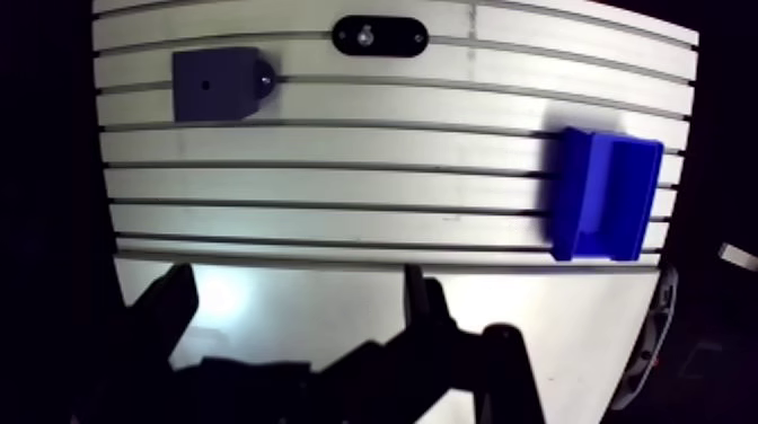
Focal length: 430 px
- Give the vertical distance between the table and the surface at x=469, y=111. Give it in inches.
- ~0.0in
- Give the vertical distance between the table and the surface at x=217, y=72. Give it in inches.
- ~2.8in
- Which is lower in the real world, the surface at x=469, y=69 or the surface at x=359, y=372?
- the surface at x=469, y=69
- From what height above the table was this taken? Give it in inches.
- ~19.3in
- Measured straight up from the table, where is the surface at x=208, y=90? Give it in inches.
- ~2.8in
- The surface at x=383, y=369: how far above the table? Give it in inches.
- ~16.2in
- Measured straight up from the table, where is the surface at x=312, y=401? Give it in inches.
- ~16.7in
